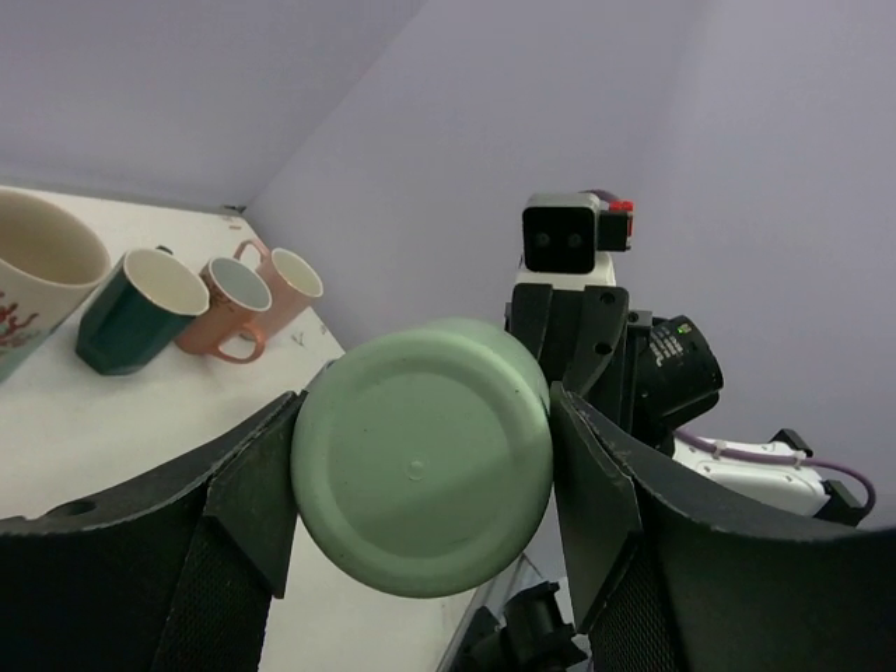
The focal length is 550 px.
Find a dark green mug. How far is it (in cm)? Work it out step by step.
Pixel: (150, 300)
Edges: (86, 361), (183, 264)
Size in the image = sqrt((183 - 86)^2 + (361 - 264)^2) = 137 px
True size: about 12.6 cm
Distance = focal length * true size / size in the image = 550 * 12.6 / 137 = 50.6 cm
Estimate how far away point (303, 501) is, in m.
0.121
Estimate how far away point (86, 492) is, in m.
0.435
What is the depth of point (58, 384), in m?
0.477
